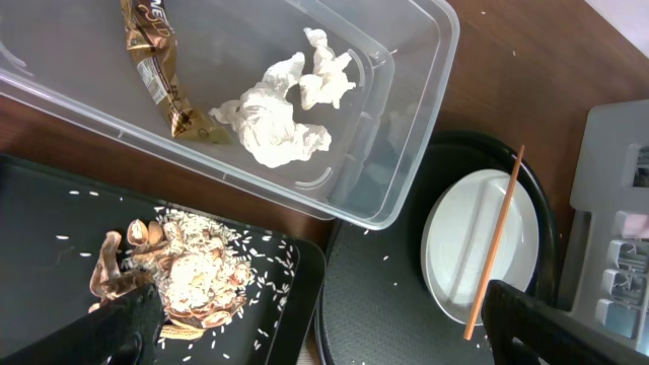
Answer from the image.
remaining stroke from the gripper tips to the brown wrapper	18.1 centimeters
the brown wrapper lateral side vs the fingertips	Left
